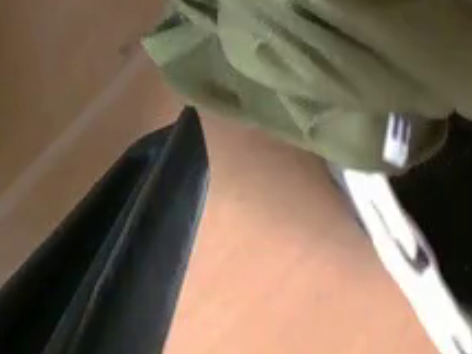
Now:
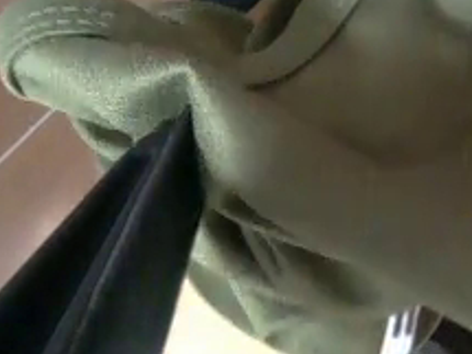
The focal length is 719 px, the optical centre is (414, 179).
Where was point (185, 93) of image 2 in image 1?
out of view
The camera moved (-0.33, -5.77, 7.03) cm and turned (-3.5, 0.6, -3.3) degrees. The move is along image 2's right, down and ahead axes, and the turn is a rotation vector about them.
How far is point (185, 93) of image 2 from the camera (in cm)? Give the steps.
Match in image 1: out of view, so can't triangulate
Depth: about 12.6 cm
